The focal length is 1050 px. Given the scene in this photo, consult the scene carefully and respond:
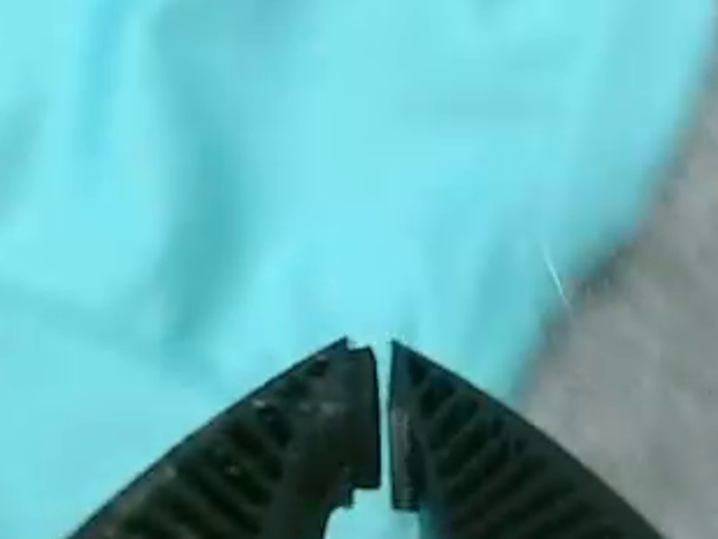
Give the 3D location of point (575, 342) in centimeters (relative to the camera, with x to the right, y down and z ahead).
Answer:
(4.8, 1.6, 23.1)

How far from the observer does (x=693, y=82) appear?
0.232 metres

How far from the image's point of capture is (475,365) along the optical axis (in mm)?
227

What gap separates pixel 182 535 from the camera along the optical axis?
10.0 cm

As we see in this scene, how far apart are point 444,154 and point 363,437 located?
10.6cm

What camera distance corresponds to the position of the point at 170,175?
0.212m

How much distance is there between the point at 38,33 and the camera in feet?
0.675

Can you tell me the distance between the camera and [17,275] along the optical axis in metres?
0.208

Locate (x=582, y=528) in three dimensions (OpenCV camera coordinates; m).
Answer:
(0.021, 0.024, 0.099)

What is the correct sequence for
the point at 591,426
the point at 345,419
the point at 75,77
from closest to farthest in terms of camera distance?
1. the point at 345,419
2. the point at 75,77
3. the point at 591,426

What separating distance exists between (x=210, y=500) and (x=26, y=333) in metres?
0.116

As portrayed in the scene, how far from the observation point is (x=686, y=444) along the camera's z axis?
23.7cm

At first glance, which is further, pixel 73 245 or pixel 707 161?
pixel 707 161

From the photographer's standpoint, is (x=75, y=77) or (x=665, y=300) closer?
(x=75, y=77)

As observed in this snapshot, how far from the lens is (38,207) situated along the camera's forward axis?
20.8 centimetres

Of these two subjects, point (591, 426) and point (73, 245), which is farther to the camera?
point (591, 426)

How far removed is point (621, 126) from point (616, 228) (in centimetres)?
2.2

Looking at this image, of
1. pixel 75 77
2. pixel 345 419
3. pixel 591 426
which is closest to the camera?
pixel 345 419

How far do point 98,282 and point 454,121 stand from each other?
0.080m

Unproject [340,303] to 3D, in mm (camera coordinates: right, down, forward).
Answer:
(-4, 7, 221)

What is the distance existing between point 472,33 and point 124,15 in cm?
7.1

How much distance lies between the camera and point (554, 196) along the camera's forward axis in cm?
22.8

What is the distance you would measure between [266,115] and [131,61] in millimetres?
28
